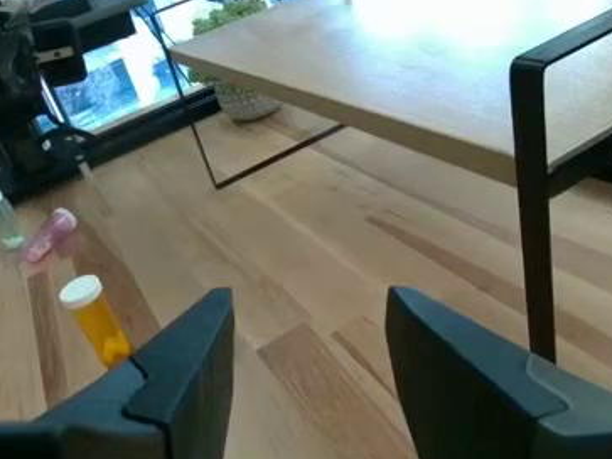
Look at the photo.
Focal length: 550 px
[request] How much distance separates the camera from pixel (604, 54) (centimeters)? Answer in a sentence.
[reply] As far as I can tell, pixel (604, 54) is 21.9 cm from the camera.
[request] quick q: pixel (538, 129) under 23 cm from the cam? Reply YES or NO.
[reply] YES.
[request] Compute the depth of pixel (579, 284) in camera coordinates. (in centimeters) Answer in a sentence.
[reply] The camera is separated from pixel (579, 284) by 32.8 cm.
[request] whether pixel (9, 191) is farther from the viewer than pixel (599, 318)
Reply YES or NO.
[reply] YES.
[request] In three-dimensional space, how far apart are pixel (579, 284) and pixel (58, 199) (centimeters)? Answer in a sentence.
[reply] The distance separating pixel (579, 284) and pixel (58, 199) is roughly 55.5 cm.
[request] From where this photo was taken, how far away is pixel (476, 233) (centimeters)? Answer in a sentence.
[reply] The range from the camera to pixel (476, 233) is 39.0 cm.
[request] Depth reading at pixel (58, 199) (centimeters)? Answer in a sentence.
[reply] The z-distance from the camera to pixel (58, 199) is 63.7 cm.
